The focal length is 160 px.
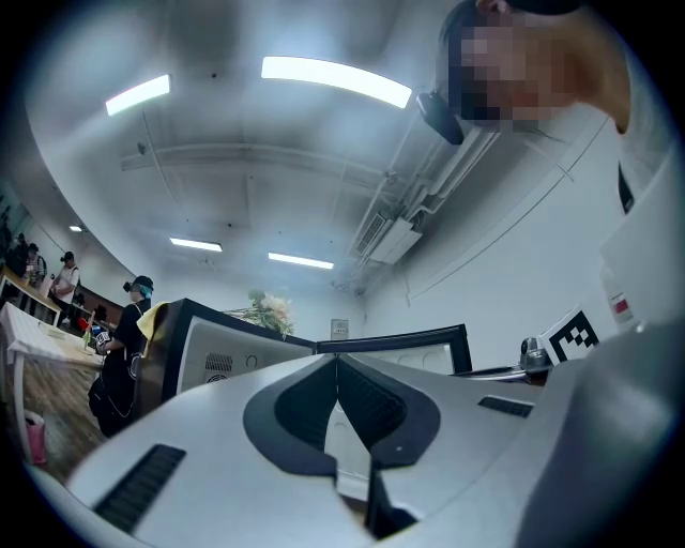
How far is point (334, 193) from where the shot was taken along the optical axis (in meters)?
2.46

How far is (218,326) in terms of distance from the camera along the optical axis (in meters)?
0.23

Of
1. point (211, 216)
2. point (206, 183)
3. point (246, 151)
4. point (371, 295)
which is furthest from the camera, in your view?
point (371, 295)

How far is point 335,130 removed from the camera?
5.464ft

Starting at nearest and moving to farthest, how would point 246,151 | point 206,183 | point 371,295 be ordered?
point 246,151
point 206,183
point 371,295

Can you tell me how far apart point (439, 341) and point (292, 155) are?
2576 mm

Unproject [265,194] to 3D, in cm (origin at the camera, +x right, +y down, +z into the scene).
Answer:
(-127.1, -133.1, 240.4)

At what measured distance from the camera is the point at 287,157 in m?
1.93

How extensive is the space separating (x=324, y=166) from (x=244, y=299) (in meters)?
3.43

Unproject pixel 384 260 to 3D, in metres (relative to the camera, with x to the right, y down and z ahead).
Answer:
(0.801, -0.240, 2.948)

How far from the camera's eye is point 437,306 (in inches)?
82.40

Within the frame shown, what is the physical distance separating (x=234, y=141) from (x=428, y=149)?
2.59 meters

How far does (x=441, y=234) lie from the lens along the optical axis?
2199mm

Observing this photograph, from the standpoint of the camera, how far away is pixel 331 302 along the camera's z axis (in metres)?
4.33

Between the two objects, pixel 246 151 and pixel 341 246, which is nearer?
pixel 246 151

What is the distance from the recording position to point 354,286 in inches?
179.15

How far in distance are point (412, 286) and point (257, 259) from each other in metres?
3.64

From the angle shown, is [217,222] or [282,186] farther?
[217,222]

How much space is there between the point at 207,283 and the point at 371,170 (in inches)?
174.50

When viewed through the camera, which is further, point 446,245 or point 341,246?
point 341,246

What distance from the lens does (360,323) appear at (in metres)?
4.34

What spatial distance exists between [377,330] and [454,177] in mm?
3282

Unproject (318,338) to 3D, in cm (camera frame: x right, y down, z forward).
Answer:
(-57.8, 161.6, 379.9)
